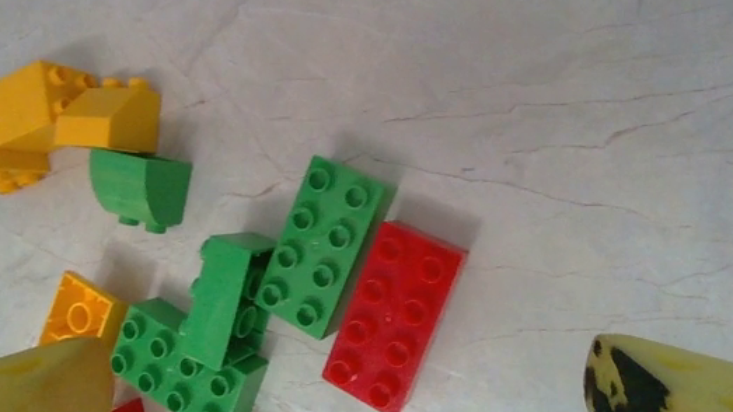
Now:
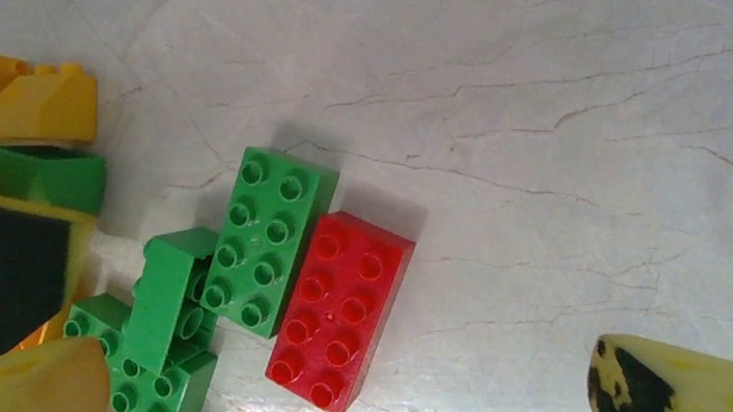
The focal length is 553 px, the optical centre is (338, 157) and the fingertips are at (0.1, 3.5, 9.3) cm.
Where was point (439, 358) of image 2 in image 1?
[491, 364]
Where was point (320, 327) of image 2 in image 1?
[379, 328]
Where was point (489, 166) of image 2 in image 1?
[542, 179]
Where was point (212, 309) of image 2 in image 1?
[268, 307]
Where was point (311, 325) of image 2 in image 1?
[371, 327]
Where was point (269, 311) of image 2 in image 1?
[324, 313]
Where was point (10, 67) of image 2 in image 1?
[79, 80]
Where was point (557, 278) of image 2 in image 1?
[608, 287]
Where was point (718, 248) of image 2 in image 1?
out of view
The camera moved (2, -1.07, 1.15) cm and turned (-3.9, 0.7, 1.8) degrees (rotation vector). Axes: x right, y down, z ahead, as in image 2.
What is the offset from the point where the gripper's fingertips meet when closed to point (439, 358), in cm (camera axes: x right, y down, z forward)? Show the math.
Match in image 1: (491, 364)
Lens distortion: small
Without the rotation = (491, 364) rotated by (3.9, -0.7, -1.8) degrees = (486, 317)
Shift in x = 486 − 439 = 47 px
Pixels from centre = 486 − 338 = 148 px
Depth = (focal length × move right − pixels from centre × move ahead) ÷ shift = (553 × 2 − 148 × 1.15) ÷ 47 = (1106 − 170.2) ÷ 47 = 935.8 ÷ 47 = 19.9 cm
Right of the camera = (x − centre x) × depth ÷ focal length = (439 − 338) × 19.9 ÷ 553 = 3.6 cm
Down from the camera = (y − centre y) × depth ÷ focal length = (358 − 157) × 19.9 ÷ 553 = 7.2 cm
Offset = (right, down, depth) − fingertips = (3.6, 7.2, 19.9) − (0.1, 3.5, 9.3) = (3.5, 3.7, 10.6) cm
If I closed now, would that point be between the fingertips? no
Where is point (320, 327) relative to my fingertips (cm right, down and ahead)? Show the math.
Match in image 1: (379, 328)
Lens distortion: small
Without the rotation = (379, 328) rotated by (3.9, -0.7, -1.8) degrees = (376, 286)
Shift in x = 376 − 320 = 56 px
Pixels from centre = 376 − 338 = 38 px
Depth = (focal length × move right − pixels from centre × move ahead) ÷ shift = (553 × 2 − 38 × 1.15) ÷ 56 = (1106 − 43.7) ÷ 56 = 1062.3 ÷ 56 = 19.0 cm
Right of the camera = (x − centre x) × depth ÷ focal length = (320 − 338) × 19.0 ÷ 553 = -0.6 cm
Down from the camera = (y − centre y) × depth ÷ focal length = (327 − 157) × 19.0 ÷ 553 = 5.8 cm
Offset = (right, down, depth) − fingertips = (-0.6, 5.8, 19.0) − (0.1, 3.5, 9.3) = (-0.7, 2.3, 9.7) cm
If I closed now, would that point be between the fingertips? no
